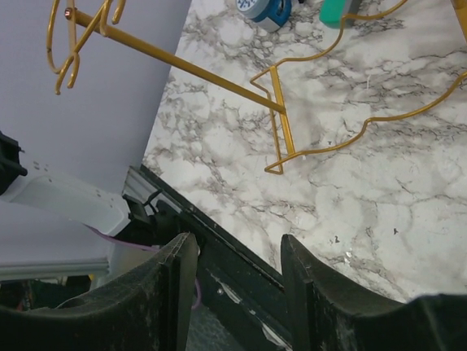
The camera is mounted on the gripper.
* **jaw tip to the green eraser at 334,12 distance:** 0.43 metres
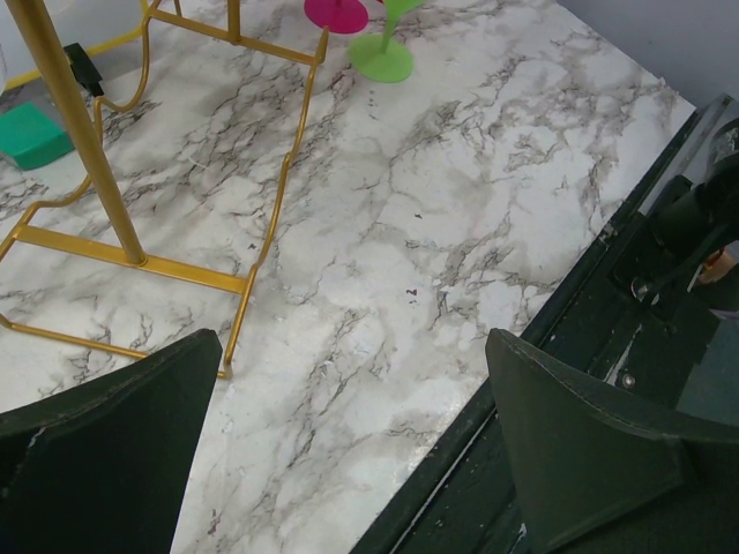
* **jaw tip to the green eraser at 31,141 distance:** 0.34 metres
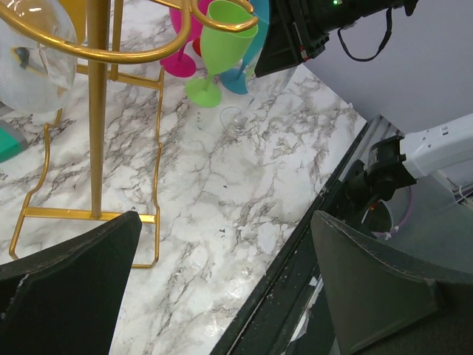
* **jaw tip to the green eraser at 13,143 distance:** 0.37 metres
